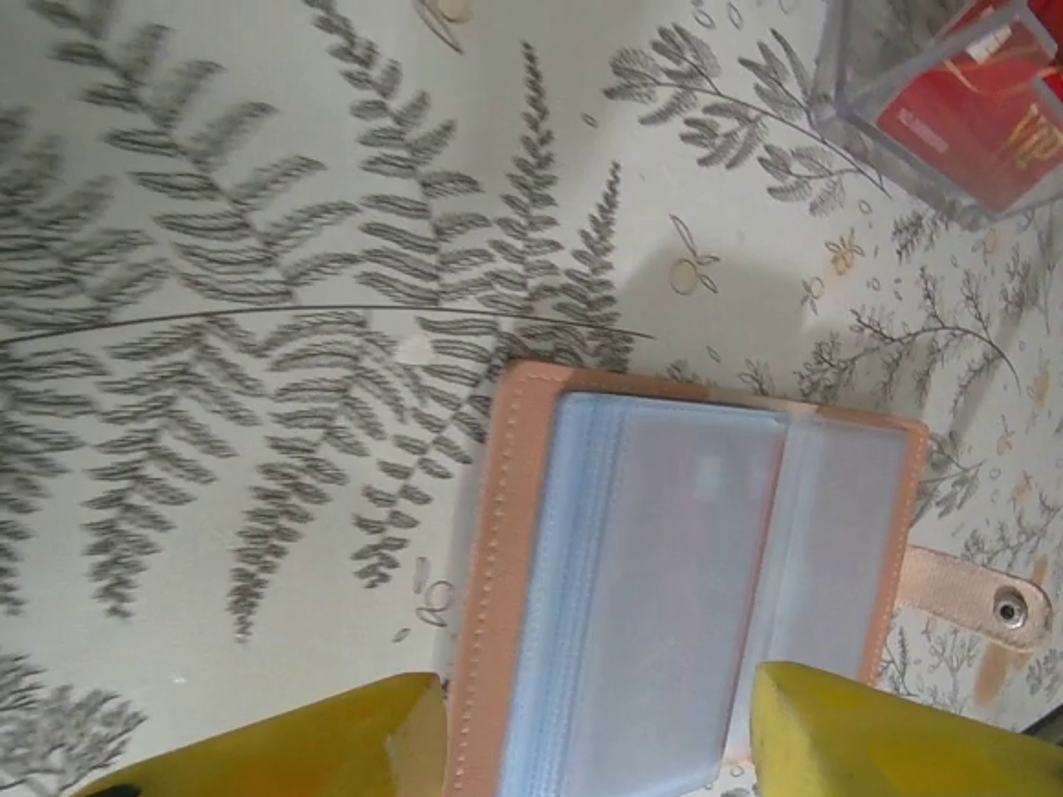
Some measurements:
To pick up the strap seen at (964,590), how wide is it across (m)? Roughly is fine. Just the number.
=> 0.02
